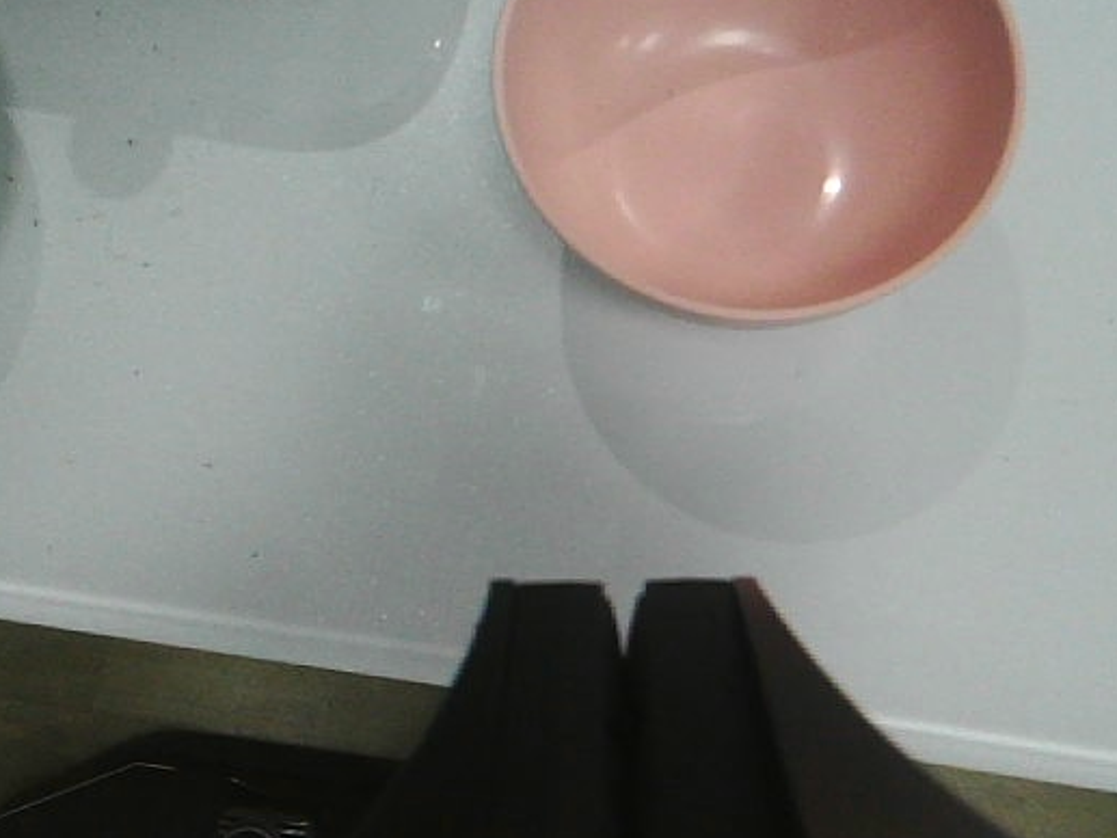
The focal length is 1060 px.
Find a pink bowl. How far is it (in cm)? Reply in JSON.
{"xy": [757, 76], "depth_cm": 31.4}
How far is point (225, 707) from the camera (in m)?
1.118
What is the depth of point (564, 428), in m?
0.310
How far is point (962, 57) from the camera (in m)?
0.288
